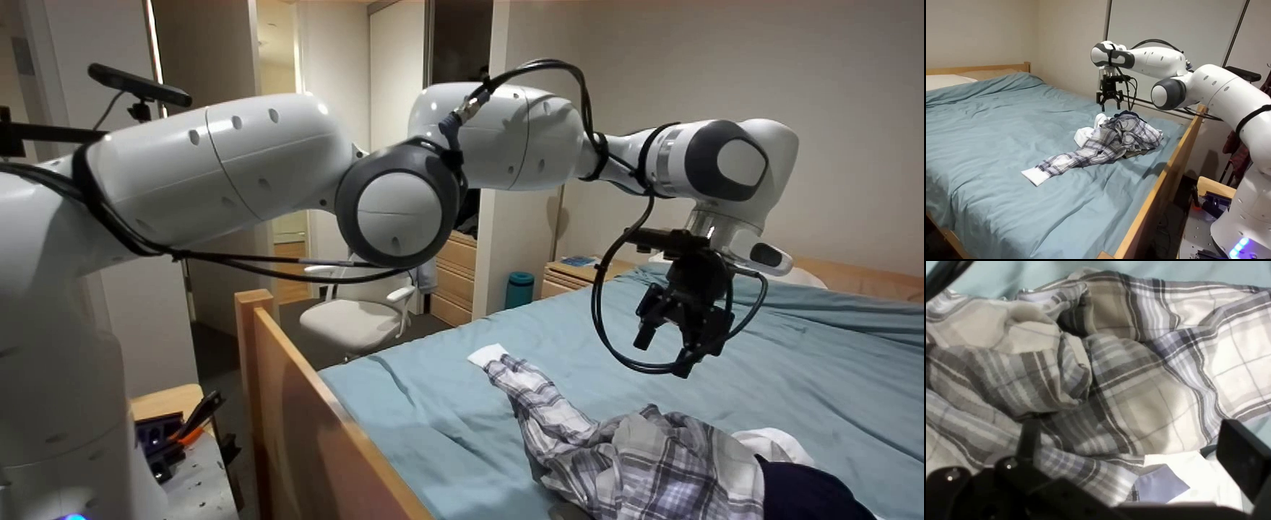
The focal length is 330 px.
**Nearer to camera: the spot at 964,394, or the spot at 1231,512?**
spot at 1231,512

**which of the spot at 1227,417 and the spot at 1270,508 does the camera see from farther away**
spot at 1227,417

**how far between the spot at 1107,452 and the spot at 1231,512
Use cm. Leave out the unit.**
15.9

**Which one's nearer, the spot at 972,470 or the spot at 1211,277?**
spot at 972,470

**In three-dimensional space, how far apart are the spot at 1211,277 and the spot at 1227,417 (cm)? Leave out the unit.**
15.9

**50cm: is the spot at 1107,452 farther than that from the camera? Reply YES or NO.**
NO

**Estimate the distance that separates the spot at 1270,508 and the spot at 964,394. Use cm. Leave out the unit.**
17.4

